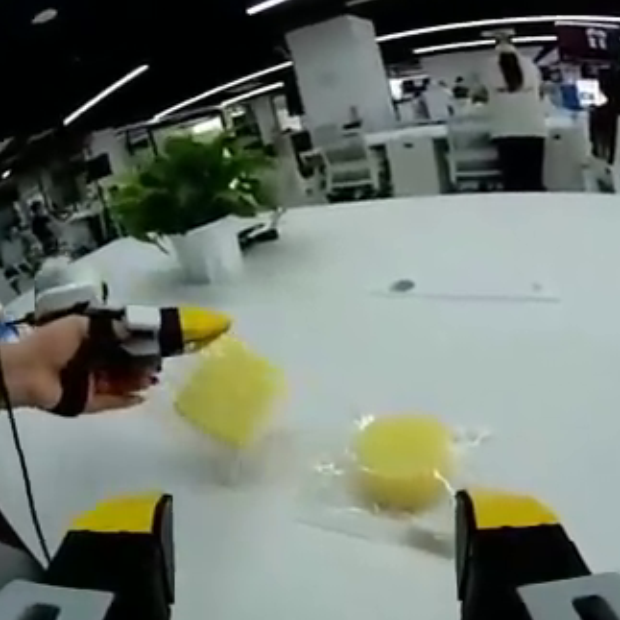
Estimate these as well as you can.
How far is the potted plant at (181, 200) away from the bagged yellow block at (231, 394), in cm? approximately 50.0 centimetres
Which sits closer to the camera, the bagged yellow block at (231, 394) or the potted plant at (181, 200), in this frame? the bagged yellow block
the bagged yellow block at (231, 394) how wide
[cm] approximately 8.2 centimetres
